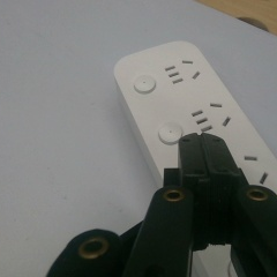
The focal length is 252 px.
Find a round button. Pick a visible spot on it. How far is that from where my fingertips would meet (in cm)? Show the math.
Where the fingertips would meet: pixel (191, 152), depth ≈ 11.2 cm
Round button: pixel (170, 133), depth ≈ 15.3 cm
Forward = object depth − fingertip depth = 15.3 − 11.2 = 4.1 cm
Right of the fingertips ≈ -1.0 cm
Down from the fingertips ≈ -1.0 cm
Total distance = √(forward² + right² + down²) = √(4.1² + (-1.0)² + (-1.0)²) = 4.3 cm
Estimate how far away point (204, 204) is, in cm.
7.6
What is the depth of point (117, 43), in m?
0.233
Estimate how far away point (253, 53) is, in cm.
23.2
